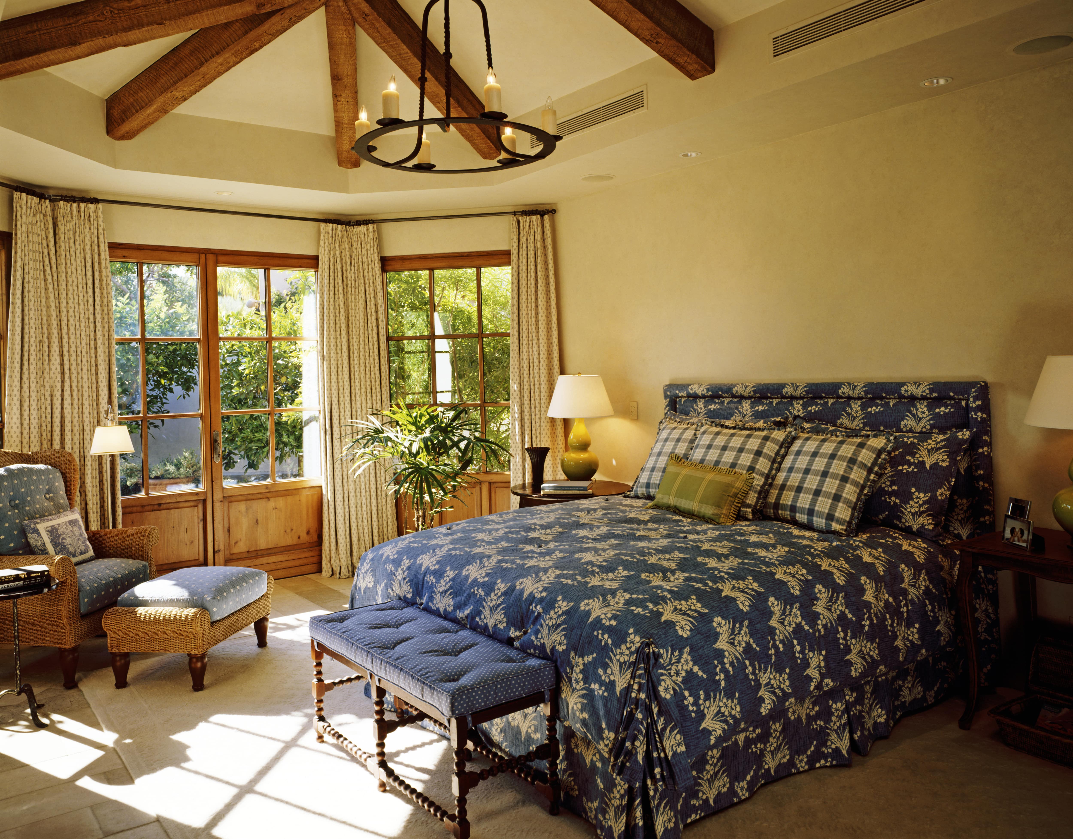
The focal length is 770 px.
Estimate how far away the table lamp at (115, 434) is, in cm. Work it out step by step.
Opposite edges: (107, 405), (107, 454)
True size ≈ 28.4 cm
Size in pixels = 454 - 405 = 49 px
Depth = focal length · true size / size in pixels = 770 · 28.4 / 49 = 446.3 cm
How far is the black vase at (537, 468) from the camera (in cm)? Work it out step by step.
Opposite edges: (543, 446), (534, 493)
True size ≈ 30.8 cm
Size in pixels = √((543 - 534)² + (493 - 446)²) = 48 px
Depth = focal length · true size / size in pixels = 770 · 30.8 / 48 = 494.1 cm
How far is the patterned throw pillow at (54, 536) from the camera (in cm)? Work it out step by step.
Opposite edges: (31, 548), (86, 533)
True size ≈ 29.4 cm
Size in pixels = √((86 - 31)² + (548 - 533)²) = 57 px
Depth = focal length · true size / size in pixels = 770 · 29.4 / 57 = 397.2 cm
